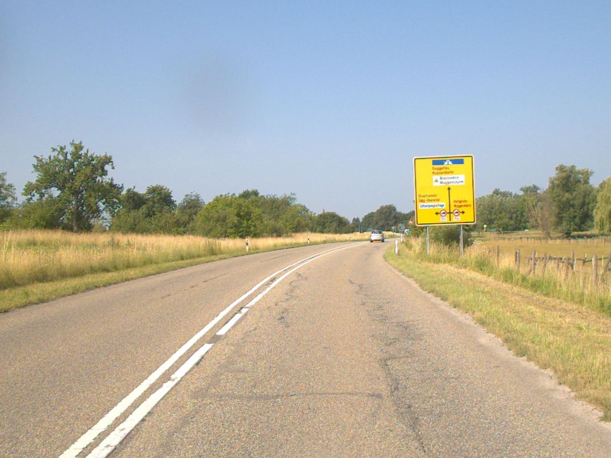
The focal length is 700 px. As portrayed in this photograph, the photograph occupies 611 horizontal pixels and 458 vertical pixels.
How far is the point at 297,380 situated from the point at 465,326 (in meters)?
4.54

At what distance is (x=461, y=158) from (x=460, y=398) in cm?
3089

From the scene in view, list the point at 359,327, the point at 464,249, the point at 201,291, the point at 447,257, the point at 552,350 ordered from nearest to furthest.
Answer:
the point at 552,350 → the point at 359,327 → the point at 201,291 → the point at 447,257 → the point at 464,249

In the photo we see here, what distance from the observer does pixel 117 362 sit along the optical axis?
8.23 m

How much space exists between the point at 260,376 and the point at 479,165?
30.6 metres

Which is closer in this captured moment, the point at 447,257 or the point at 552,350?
the point at 552,350

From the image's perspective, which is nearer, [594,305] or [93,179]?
[594,305]

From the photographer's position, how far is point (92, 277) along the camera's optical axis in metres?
22.1

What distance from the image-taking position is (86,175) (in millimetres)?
66578

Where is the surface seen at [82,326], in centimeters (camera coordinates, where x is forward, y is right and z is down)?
(1126, -351, 147)

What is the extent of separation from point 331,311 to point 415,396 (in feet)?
21.0

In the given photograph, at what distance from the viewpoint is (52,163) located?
67.9 meters

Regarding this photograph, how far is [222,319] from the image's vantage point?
12.0 metres

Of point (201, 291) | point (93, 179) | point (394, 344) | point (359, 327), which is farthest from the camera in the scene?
point (93, 179)

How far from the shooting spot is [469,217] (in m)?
36.2

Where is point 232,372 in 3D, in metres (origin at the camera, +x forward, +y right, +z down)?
(7.58, -0.78, 1.47)

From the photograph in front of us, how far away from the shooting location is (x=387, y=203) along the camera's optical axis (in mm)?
36885

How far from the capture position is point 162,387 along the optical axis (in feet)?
22.4

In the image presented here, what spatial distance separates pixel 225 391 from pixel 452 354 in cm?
315

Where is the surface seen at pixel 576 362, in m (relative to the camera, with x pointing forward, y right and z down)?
(7.42, 2.90, 1.37)

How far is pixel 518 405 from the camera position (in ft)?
20.0

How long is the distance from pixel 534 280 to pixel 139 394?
719 inches

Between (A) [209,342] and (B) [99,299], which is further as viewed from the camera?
(B) [99,299]
